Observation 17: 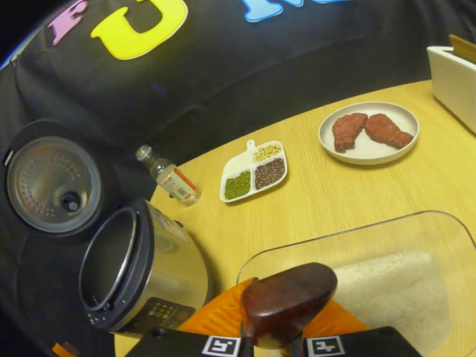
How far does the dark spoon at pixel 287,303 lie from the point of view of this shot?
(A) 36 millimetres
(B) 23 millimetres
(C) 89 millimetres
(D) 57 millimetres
D
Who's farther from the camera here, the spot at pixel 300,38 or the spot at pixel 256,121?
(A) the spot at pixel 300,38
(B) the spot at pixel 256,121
B
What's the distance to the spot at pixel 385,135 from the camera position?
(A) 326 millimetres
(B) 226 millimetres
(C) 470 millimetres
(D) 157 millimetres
A
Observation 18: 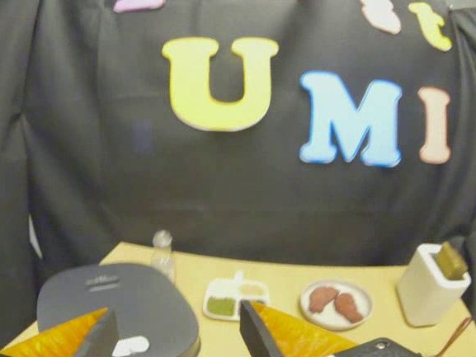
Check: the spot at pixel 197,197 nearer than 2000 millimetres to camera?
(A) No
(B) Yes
B
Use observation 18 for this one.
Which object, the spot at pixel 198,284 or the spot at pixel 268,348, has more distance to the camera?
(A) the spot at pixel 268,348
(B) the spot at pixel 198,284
B
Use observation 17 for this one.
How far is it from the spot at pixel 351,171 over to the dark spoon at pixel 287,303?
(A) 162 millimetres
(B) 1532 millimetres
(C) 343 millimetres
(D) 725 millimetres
C
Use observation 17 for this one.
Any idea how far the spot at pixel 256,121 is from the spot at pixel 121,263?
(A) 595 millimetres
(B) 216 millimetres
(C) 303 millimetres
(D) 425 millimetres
A
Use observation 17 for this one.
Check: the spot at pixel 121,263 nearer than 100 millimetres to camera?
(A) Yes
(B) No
B
